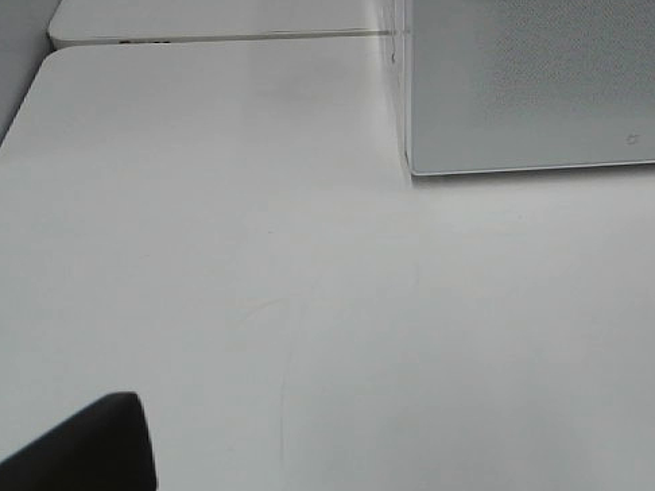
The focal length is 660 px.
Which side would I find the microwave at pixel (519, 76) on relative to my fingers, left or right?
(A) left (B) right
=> (B) right
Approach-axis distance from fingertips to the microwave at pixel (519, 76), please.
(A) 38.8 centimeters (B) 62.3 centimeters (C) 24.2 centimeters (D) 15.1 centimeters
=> (A) 38.8 centimeters
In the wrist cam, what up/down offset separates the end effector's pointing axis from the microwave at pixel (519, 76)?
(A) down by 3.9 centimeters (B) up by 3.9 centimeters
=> (B) up by 3.9 centimeters
